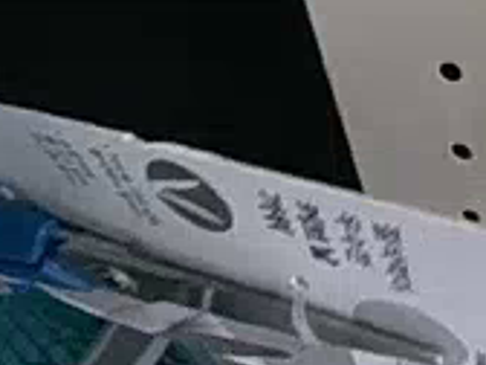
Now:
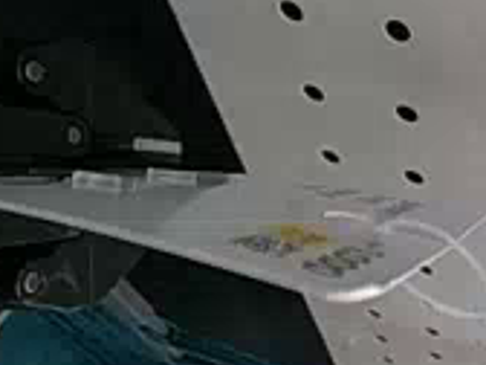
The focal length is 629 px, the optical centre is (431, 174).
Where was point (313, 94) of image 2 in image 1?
[461, 152]
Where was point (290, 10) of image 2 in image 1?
[450, 71]
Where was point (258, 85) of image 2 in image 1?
[406, 148]
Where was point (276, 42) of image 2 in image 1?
[430, 103]
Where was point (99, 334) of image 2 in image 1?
out of view
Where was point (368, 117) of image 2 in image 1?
out of view
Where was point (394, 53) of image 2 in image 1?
out of view
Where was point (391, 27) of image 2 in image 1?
out of view
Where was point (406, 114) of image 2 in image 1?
out of view
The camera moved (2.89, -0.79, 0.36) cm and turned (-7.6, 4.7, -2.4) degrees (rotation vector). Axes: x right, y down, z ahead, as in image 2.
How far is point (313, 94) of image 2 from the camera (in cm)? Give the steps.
Same point in image 1: (461, 152)
Lens distortion: small
Corrected for the turn = (461, 152) rotated by (7.6, -4.7, 2.4) degrees = (412, 68)
Parallax in x = 412 - 313 = 99 px
Pixels from centre = 412 - 431 = -19 px
Depth = (focal length * move right - pixels from centre * move ahead) / parallax = (629 * 2.89 - (-19) * 0.36) / 99 = (1817.81 - (-6.84)) / 99 = 1824.65 / 99 = 18.4 cm
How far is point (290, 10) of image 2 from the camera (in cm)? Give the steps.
Same point in image 1: (450, 71)
Lens distortion: small
Corrected for the turn = (450, 71) rotated by (7.6, -4.7, 2.4) degrees = (404, -17)
Parallax in x = 404 - 290 = 114 px
Pixels from centre = 404 - 431 = -27 px
Depth = (focal length * move right - pixels from centre * move ahead) / parallax = (629 * 2.89 - (-27) * 0.36) / 114 = (1817.81 - (-9.72)) / 114 = 1827.53 / 114 = 16.0 cm
